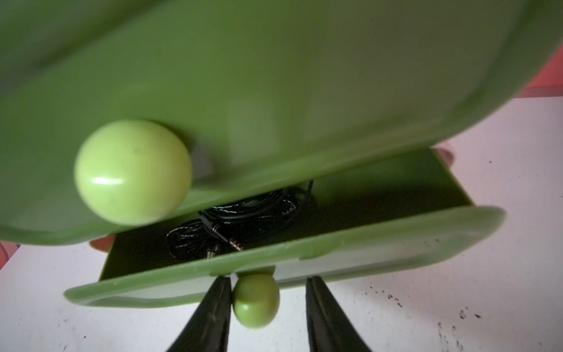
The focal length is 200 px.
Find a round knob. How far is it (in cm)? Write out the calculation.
Position in the image: (133, 164)
Edge pixels: (132, 225), (134, 120)
Apparent size = sqrt((134 - 132)**2 + (225 - 120)**2) = 105 px
Actual size ~ 2.3 cm
Depth = focal length * actual size / apparent size = 200 * 2.3 / 105 = 4.4 cm
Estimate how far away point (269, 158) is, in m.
0.062
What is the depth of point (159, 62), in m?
0.042
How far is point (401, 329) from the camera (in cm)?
15.9
